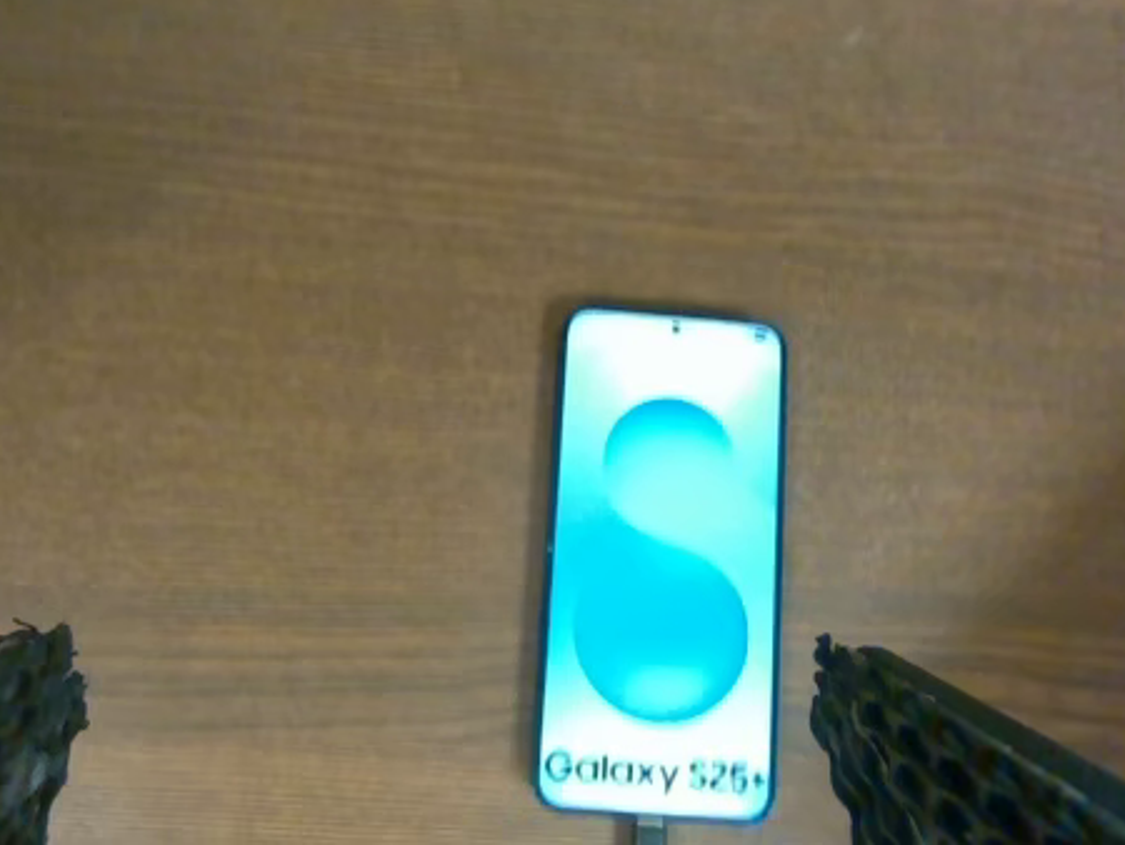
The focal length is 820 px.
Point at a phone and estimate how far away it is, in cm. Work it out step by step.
Position in the image: (658, 653)
Opposite edges: (547, 558), (779, 570)
Size in pixels = sqrt((779 - 547)^2 + (570 - 558)^2) = 232 px
True size: about 7.5 cm
Depth = focal length * true size / size in pixels = 820 * 7.5 / 232 = 26.5 cm
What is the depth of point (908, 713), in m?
0.083
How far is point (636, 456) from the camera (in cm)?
26.6
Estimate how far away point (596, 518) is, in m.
0.262
